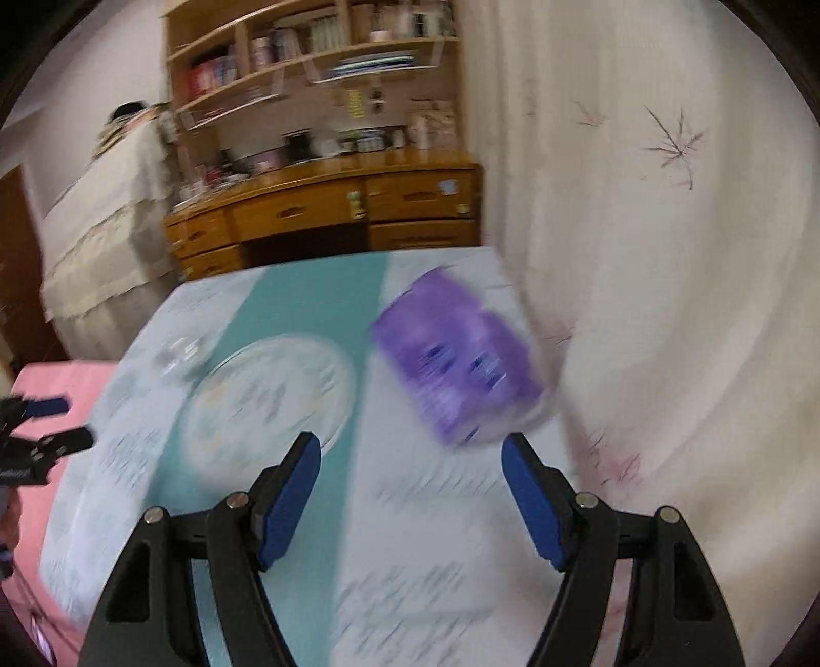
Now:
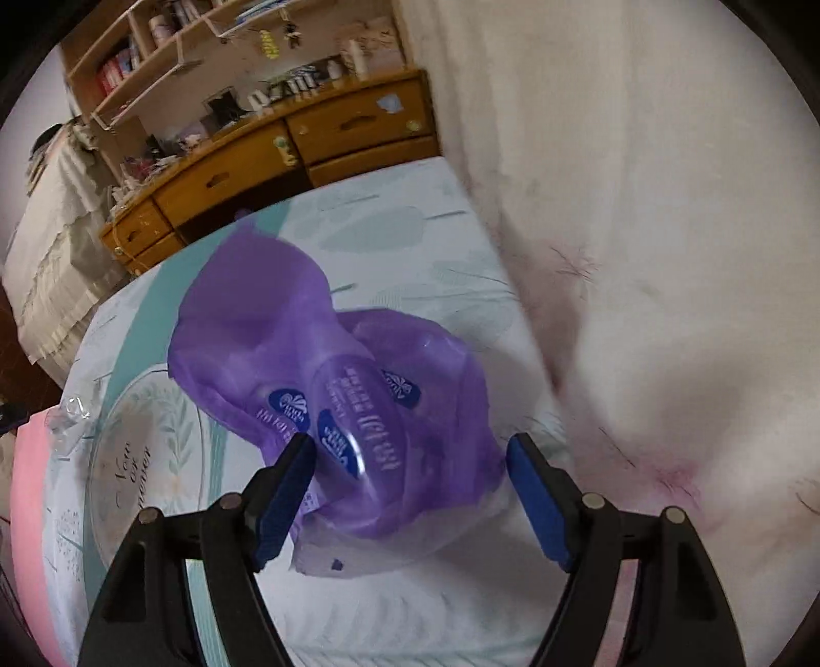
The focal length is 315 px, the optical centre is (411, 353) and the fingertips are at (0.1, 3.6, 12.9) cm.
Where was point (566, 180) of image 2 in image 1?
[566, 277]
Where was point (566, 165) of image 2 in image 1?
[569, 267]
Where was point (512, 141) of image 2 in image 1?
[540, 246]
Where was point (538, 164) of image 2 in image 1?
[553, 263]
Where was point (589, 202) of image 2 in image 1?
[575, 289]
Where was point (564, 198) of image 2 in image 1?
[564, 286]
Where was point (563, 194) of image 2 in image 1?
[564, 284]
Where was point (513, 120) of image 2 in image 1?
[543, 234]
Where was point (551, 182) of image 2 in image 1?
[558, 275]
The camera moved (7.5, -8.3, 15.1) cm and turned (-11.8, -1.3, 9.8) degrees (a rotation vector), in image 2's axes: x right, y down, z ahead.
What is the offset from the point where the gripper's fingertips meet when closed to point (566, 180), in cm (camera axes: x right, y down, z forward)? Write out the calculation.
Match in image 1: (566, 277)
Lens distortion: too large to triangulate
Depth ≈ 16.2 cm
Right of the camera ≈ 10.0 cm
Down from the camera ≈ -11.1 cm
Offset = (right, down, depth) - fingertips = (10.0, -11.1, 16.2) - (0.1, 3.6, 12.9) = (9.9, -14.7, 3.3) cm
Between the fingers? no
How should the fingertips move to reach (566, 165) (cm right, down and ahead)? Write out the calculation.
Match in image 1: (569, 267)
Lens distortion: too large to triangulate
Depth ≈ 15.6 cm
Right of the camera ≈ 9.9 cm
Down from the camera ≈ -12.0 cm
Offset = (right, down, depth) - fingertips = (9.9, -12.0, 15.6) - (0.1, 3.6, 12.9) = (9.8, -15.6, 2.7) cm
Between the fingers? no
